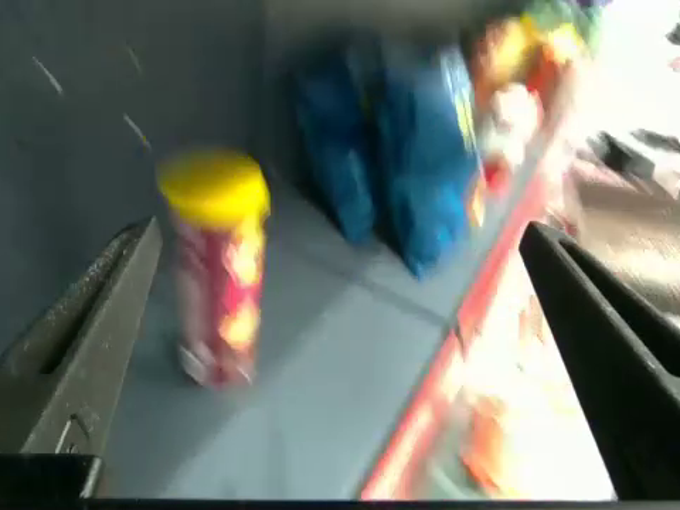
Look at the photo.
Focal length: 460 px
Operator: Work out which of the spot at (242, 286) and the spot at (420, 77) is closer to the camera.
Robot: the spot at (242, 286)
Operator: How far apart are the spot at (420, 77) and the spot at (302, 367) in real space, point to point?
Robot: 29.7 cm
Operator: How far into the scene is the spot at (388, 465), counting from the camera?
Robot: 37.6 cm
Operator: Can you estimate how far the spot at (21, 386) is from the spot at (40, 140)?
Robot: 24.4 cm
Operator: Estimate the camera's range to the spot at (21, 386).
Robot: 7.0 cm
